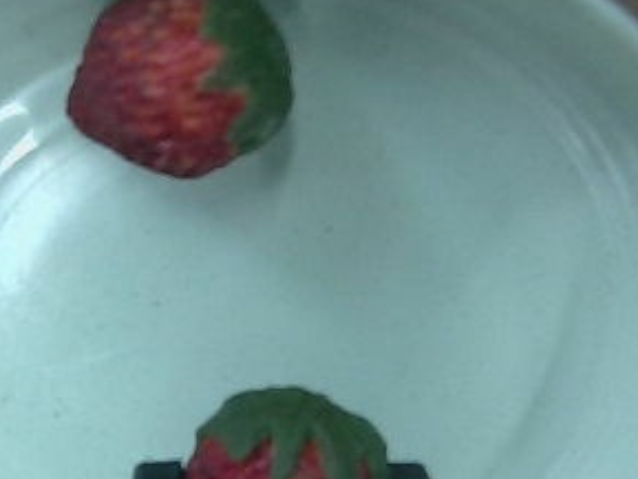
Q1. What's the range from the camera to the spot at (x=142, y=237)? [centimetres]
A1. 19.4 cm

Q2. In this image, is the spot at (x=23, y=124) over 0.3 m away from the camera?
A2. nope

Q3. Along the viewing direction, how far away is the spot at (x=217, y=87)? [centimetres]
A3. 16.1 cm

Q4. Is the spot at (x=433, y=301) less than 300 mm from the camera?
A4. yep

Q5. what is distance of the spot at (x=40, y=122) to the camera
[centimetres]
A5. 17.9 cm

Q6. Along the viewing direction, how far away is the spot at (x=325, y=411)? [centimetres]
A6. 13.6 cm

